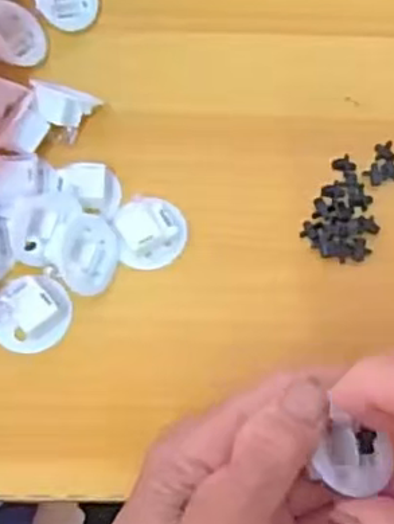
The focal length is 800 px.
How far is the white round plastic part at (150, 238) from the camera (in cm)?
34.0
